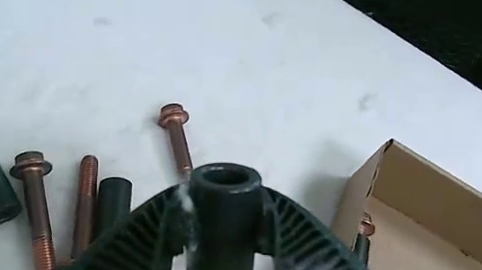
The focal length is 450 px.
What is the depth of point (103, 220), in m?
0.234
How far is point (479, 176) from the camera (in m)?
0.375
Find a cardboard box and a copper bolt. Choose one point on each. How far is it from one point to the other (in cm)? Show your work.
Cardboard box: pixel (459, 262), depth ≈ 31.2 cm
Copper bolt: pixel (173, 116), depth ≈ 29.1 cm
Difference in the image plane ≈ 21.9 cm
Depth difference = 31.2 - 29.1 = 2.1 cm
Total distance = sqrt(difference in the image plane^2 + depth difference^2) = sqrt(21.9^2 + 2.1^2) = 22.0 cm
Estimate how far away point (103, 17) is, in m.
0.341
